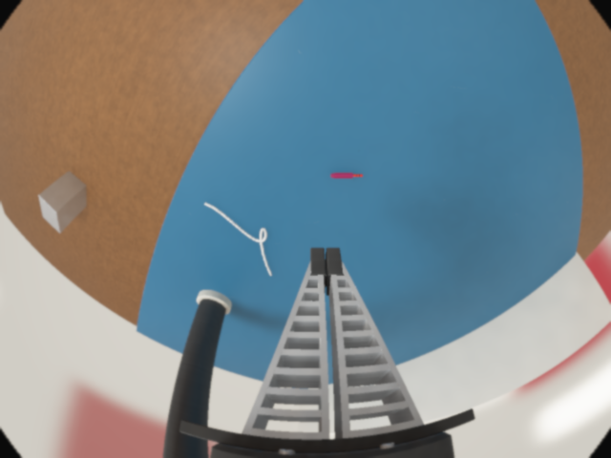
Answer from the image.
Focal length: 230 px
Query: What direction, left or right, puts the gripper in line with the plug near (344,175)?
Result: right
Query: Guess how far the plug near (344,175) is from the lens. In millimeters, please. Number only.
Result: 297
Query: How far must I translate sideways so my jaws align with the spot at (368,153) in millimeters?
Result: 69 to the right
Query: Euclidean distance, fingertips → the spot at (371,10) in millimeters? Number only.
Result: 276
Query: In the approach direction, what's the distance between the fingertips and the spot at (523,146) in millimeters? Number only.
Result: 170
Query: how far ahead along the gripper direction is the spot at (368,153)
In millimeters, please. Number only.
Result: 178
